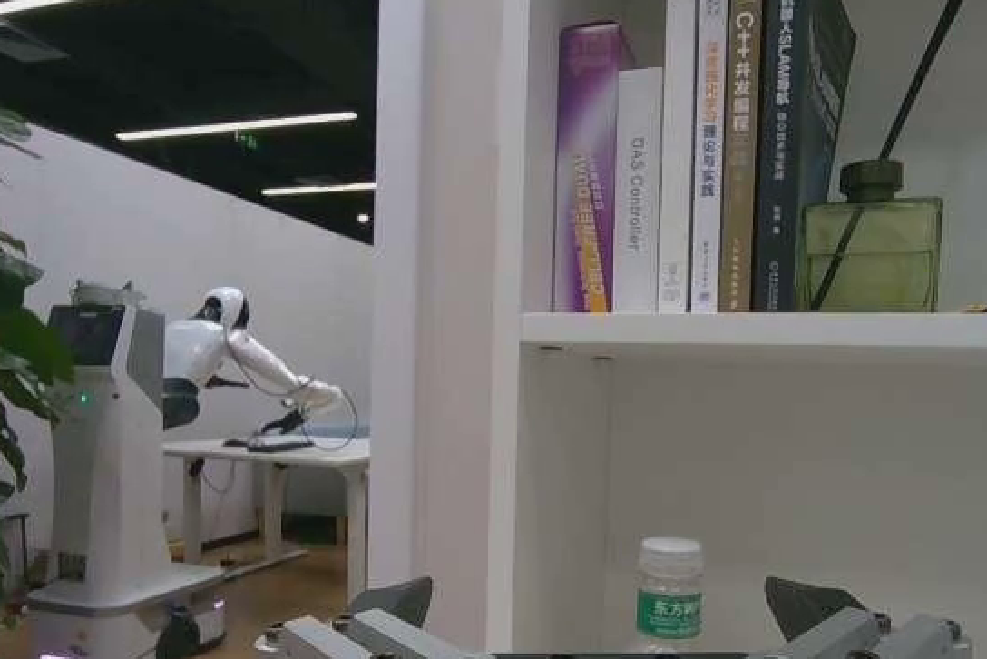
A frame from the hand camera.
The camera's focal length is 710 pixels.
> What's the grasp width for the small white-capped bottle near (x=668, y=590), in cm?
3.8 cm
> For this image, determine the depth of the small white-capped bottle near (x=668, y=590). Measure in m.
0.435 m
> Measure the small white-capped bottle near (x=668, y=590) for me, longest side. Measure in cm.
6.2 cm
